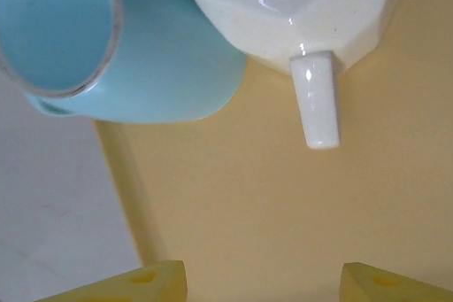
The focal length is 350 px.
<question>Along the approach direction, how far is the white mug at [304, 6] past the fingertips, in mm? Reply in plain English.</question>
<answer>Measured along the approach axis, the fingertips are short of the white mug at [304, 6] by 35 millimetres.</answer>
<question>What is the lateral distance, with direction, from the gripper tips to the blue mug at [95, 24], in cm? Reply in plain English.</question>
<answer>To line the gripper up with the blue mug at [95, 24], it needs to move 5.7 centimetres left.</answer>
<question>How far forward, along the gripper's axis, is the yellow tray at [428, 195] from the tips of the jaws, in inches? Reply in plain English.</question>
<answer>Depth-wise, along the approach, the yellow tray at [428, 195] lies in front of the fingers by 3.7 inches.</answer>
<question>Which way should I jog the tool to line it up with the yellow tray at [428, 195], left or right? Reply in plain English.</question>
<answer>From the hand's current position, the yellow tray at [428, 195] is to the right.</answer>
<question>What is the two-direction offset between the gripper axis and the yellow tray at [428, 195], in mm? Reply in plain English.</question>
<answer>The in-plane displacement from the gripper axis to the yellow tray at [428, 195] amounts to 93 millimetres right and 35 millimetres down.</answer>
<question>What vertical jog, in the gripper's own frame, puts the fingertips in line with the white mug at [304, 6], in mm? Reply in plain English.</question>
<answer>The up/down move of the end effector in its own frame that lines it up with the white mug at [304, 6] is 65 millimetres up.</answer>
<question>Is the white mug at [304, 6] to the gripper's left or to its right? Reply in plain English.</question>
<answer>In this image, the white mug at [304, 6] sits on the gripper's right.</answer>
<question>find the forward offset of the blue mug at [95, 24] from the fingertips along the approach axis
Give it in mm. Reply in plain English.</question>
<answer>The blue mug at [95, 24] lies ahead of the gripper tips, along the gripper axis, by 54 millimetres.</answer>
